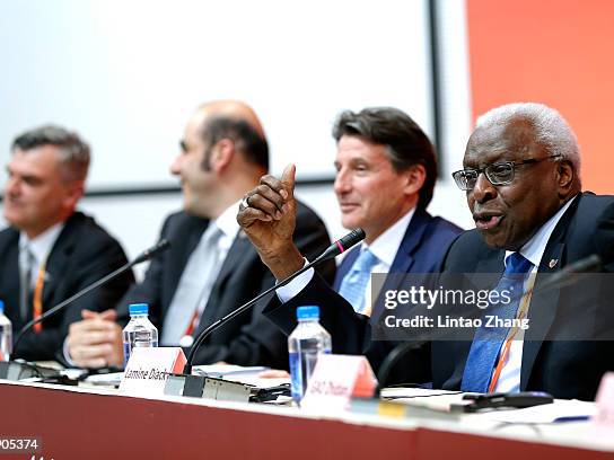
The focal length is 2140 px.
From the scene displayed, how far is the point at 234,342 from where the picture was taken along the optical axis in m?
7.11

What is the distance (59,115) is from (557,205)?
6.14 meters

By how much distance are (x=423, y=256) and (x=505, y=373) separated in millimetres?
1522

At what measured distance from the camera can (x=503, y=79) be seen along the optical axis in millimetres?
7585

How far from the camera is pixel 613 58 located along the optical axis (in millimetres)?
7054

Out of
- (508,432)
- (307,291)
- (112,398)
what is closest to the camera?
(508,432)

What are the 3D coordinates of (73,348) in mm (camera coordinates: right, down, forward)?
(-812, 415, 7446)

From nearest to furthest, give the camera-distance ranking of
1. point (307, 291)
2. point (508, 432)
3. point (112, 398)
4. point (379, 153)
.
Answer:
point (508, 432) < point (112, 398) < point (307, 291) < point (379, 153)

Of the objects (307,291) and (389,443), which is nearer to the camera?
(389,443)

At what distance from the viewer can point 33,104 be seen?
444 inches

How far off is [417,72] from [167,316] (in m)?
1.41

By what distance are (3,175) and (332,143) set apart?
2.99 metres

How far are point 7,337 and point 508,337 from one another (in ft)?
8.92

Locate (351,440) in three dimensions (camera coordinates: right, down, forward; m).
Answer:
(0.07, 0.34, 3.48)

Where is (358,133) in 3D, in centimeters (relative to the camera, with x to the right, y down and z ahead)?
(17, -32, 714)

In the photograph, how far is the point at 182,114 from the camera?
401 inches

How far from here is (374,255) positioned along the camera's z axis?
6933 mm

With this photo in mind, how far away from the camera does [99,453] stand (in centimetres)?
447

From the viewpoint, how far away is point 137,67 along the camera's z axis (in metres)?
10.5

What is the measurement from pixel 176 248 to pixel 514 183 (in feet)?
10.8

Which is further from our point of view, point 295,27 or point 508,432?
point 295,27

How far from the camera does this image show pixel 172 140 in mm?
10329

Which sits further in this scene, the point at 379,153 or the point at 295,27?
the point at 295,27
